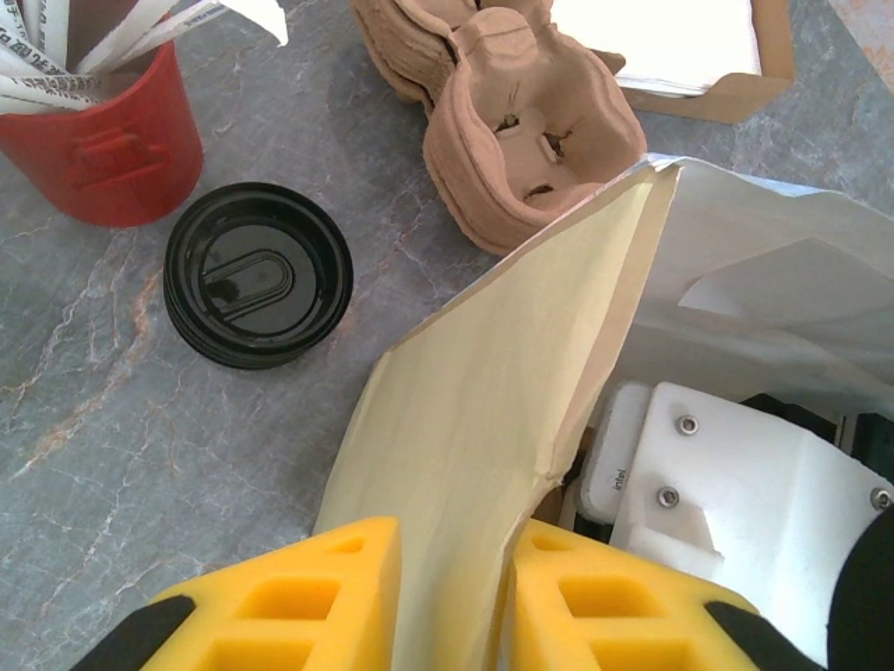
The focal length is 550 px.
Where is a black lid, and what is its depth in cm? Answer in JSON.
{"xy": [259, 273], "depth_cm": 28.6}
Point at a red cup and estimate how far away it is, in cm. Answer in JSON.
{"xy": [119, 161], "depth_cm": 24.1}
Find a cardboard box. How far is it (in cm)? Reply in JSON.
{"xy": [741, 94], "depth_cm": 41.2}
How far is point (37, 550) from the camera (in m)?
0.273
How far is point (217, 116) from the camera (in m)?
0.338
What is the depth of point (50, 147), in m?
0.220
